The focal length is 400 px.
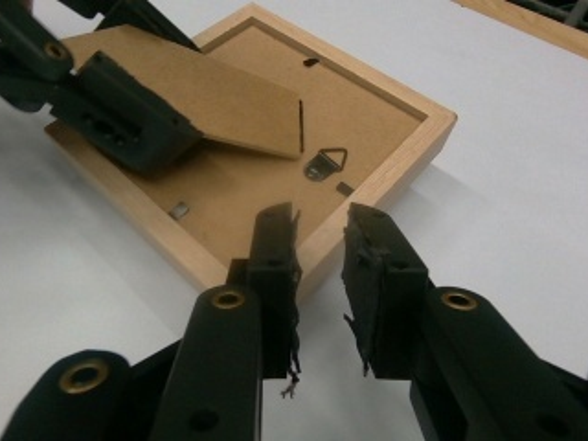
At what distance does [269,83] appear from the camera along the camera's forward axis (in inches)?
6.68

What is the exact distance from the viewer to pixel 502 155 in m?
0.221

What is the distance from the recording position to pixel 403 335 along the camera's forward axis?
0.251 ft

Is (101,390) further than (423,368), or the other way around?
(423,368)

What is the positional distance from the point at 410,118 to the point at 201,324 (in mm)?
142

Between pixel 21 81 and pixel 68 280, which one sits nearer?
pixel 21 81

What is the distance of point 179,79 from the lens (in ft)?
0.475

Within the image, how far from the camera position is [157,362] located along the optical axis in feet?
0.202

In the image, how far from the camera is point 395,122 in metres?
0.173

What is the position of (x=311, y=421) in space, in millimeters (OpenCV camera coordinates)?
(6, 66, 131)

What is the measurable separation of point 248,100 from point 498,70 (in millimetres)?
201

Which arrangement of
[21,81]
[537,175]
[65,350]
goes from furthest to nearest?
[537,175] → [65,350] → [21,81]

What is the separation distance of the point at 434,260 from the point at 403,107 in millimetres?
67

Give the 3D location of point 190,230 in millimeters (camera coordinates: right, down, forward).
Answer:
(-36, 4, 139)

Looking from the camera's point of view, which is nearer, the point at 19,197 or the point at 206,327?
the point at 206,327

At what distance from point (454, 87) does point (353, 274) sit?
0.695ft

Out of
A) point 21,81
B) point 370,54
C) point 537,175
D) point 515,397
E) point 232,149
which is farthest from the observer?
point 370,54

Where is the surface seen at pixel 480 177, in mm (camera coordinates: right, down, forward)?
(96, -22, 208)

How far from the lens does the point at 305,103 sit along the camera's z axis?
17.7 cm

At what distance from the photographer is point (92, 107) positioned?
0.113 m

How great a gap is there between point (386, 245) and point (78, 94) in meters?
0.094

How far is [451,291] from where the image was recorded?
74 mm

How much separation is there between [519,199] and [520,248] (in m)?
0.031
